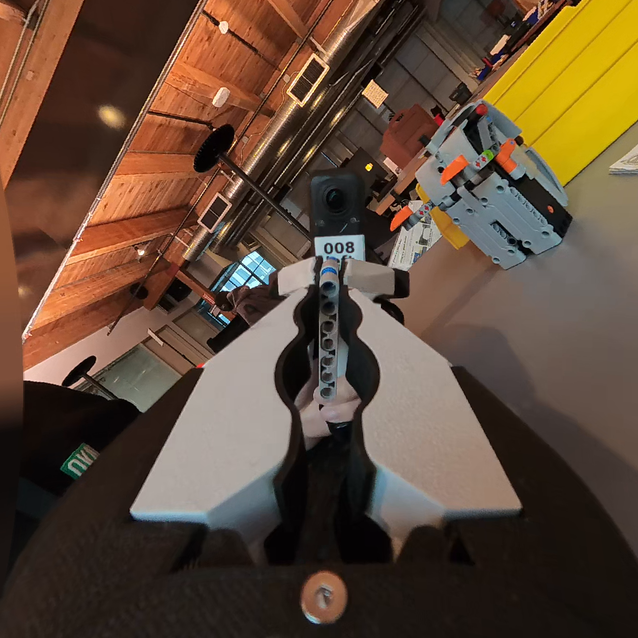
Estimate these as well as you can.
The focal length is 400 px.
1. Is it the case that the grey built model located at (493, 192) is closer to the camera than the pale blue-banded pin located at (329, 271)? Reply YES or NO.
NO
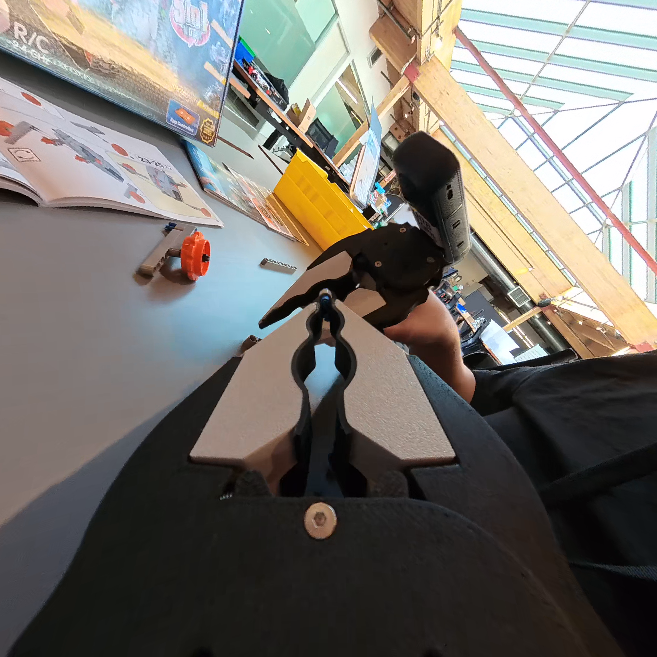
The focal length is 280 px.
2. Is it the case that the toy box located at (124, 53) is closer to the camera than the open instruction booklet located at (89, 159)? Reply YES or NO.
NO
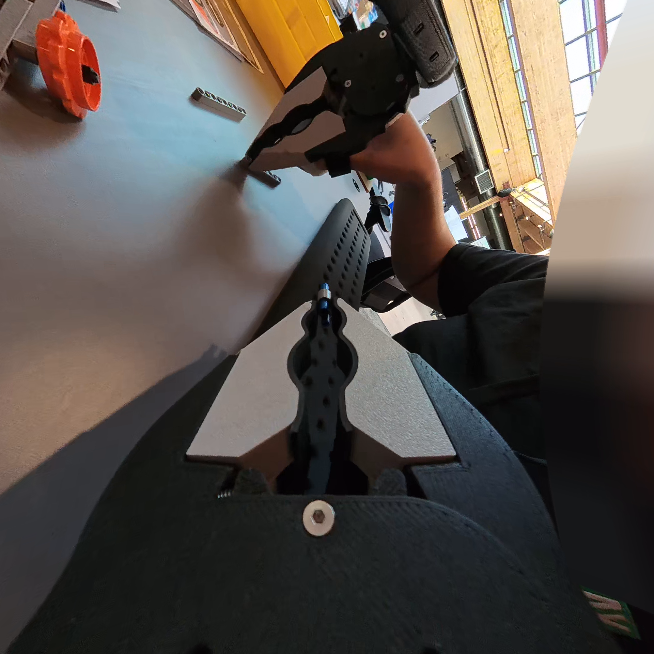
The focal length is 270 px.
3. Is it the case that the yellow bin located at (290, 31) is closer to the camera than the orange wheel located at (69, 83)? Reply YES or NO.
NO
